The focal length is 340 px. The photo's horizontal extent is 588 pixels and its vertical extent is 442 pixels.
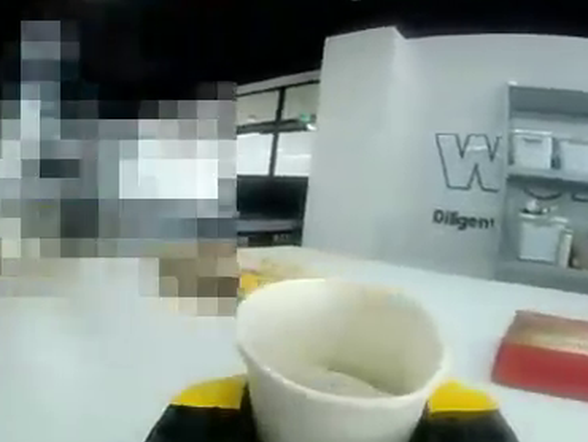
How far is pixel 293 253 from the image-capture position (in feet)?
3.50

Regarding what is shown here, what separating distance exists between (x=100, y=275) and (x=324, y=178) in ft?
7.96

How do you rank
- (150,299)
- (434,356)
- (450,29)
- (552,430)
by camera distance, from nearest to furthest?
(434,356) → (552,430) → (150,299) → (450,29)

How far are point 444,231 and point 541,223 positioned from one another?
3.083 ft

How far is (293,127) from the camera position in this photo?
3902mm

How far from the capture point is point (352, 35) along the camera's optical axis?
268.5 centimetres

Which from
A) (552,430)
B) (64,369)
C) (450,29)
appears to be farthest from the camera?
(450,29)

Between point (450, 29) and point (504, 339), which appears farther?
point (450, 29)

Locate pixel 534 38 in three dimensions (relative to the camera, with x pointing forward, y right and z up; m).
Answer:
(1.908, 1.898, 1.501)

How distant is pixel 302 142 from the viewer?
12.533ft

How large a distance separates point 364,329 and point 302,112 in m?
3.95

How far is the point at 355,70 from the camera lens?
2675 millimetres

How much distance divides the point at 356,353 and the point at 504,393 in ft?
0.85

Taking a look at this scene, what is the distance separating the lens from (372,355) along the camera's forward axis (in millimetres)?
113

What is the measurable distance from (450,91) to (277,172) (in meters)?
2.25

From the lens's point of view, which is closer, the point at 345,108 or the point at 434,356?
the point at 434,356

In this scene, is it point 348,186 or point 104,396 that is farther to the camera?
point 348,186

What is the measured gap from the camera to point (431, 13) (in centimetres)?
227.4

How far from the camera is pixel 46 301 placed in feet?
1.25

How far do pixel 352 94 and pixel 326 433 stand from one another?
2.90 m

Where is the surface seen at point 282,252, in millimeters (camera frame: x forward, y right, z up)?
(1081, -39, -100)

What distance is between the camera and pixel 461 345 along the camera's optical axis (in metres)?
0.38

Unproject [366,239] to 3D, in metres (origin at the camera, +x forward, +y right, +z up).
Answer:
(2.641, 0.574, -0.148)
